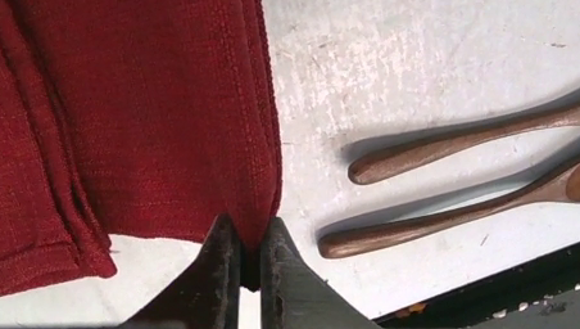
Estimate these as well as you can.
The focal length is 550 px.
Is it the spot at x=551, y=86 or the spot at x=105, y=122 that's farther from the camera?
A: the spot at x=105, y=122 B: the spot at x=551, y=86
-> B
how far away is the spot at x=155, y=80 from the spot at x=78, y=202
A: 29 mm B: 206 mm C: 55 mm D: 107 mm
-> C
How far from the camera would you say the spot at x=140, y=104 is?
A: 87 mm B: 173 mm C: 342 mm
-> B
